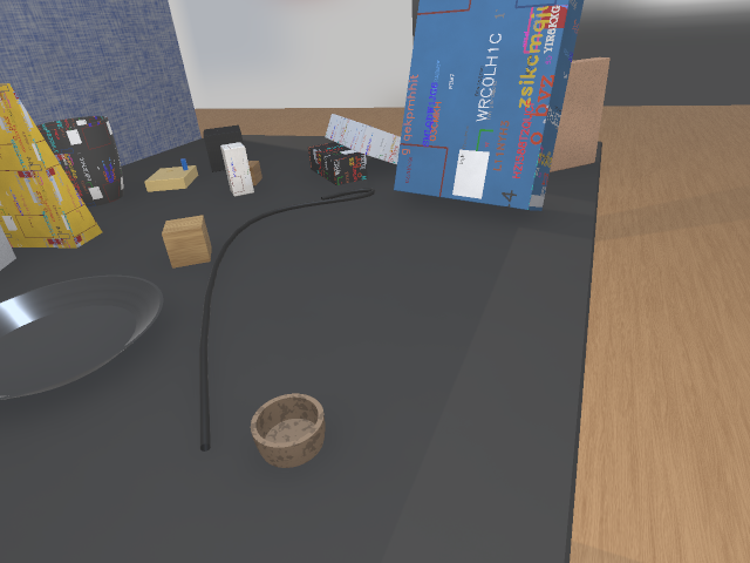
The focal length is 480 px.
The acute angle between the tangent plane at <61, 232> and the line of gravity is 0°.
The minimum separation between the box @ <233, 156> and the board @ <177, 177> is 7.2 cm.
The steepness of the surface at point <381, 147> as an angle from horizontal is 90°.
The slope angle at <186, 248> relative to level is 90°.
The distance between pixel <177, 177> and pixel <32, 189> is 19.5 cm.
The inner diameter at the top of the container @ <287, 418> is 3.0 cm.
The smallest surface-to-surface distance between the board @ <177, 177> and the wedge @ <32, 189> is 13.4 cm.
